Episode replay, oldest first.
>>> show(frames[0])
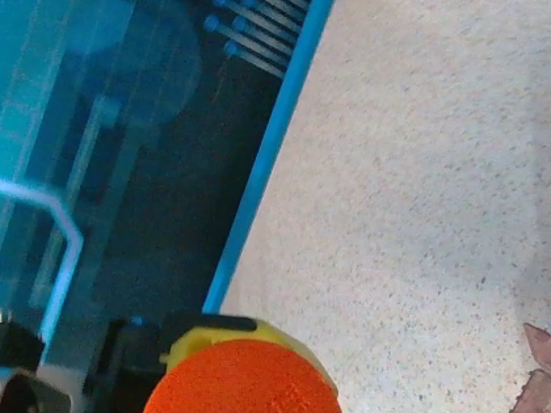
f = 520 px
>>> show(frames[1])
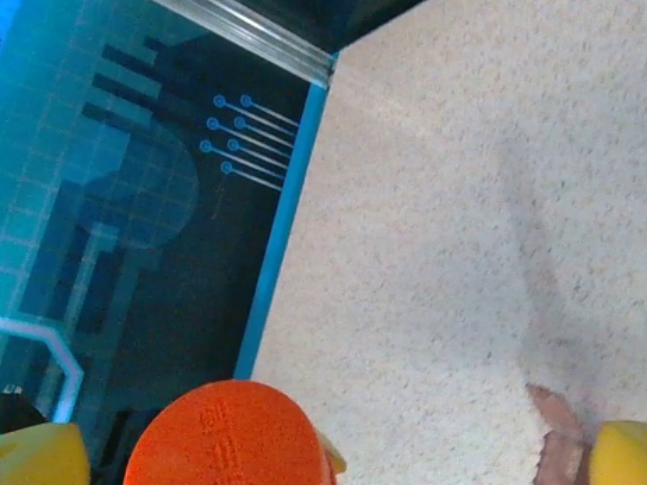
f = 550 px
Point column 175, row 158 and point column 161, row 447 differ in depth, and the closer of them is point column 161, row 447.
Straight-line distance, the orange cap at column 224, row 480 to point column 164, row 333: 0.670 meters.
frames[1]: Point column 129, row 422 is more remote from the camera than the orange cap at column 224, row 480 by 0.101 meters.
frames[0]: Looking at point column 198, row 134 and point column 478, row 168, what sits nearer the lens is point column 478, row 168.
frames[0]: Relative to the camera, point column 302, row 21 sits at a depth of 0.822 meters.
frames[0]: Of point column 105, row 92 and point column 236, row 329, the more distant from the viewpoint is point column 105, row 92.
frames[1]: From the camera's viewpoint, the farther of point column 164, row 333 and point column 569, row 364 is point column 164, row 333.
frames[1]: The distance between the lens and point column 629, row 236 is 0.355 meters.
